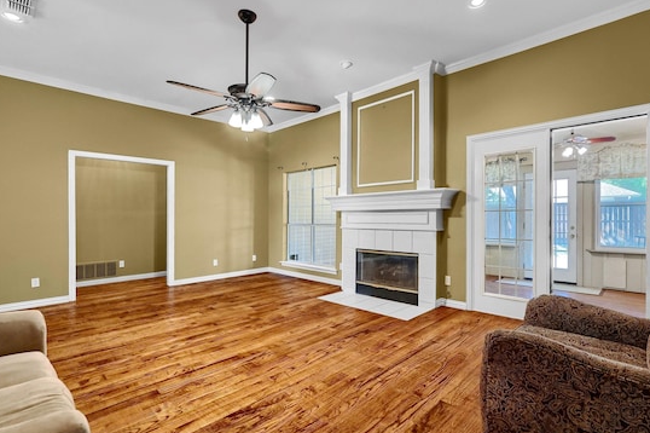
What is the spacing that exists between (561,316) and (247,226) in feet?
18.4

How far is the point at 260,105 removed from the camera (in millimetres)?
3382

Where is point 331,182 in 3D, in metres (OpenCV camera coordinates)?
(0.14, -0.61, 5.82)

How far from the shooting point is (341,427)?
175 centimetres

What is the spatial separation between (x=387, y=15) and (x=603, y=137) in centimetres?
436

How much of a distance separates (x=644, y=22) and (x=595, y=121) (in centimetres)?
87

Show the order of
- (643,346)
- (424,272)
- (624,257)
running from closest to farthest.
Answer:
(643,346) < (424,272) < (624,257)

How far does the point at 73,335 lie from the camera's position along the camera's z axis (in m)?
3.28

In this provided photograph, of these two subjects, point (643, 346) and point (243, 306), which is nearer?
point (643, 346)

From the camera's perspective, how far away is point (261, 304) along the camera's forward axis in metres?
4.36

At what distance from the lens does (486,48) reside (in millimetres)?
3649

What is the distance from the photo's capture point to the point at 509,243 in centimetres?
364

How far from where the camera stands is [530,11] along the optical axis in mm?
2977

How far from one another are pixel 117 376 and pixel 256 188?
15.2ft

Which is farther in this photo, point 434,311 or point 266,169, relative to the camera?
point 266,169

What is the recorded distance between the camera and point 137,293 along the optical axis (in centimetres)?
514

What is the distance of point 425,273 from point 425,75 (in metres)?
2.51

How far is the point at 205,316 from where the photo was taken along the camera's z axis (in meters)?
3.86

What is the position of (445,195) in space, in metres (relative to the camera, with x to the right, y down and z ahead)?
(1.49, -0.26, 3.92)

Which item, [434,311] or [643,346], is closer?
[643,346]

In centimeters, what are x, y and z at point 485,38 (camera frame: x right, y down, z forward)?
(173, -191, 344)

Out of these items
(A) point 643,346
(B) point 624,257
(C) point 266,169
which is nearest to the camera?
(A) point 643,346

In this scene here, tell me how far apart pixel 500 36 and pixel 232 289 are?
4921 mm
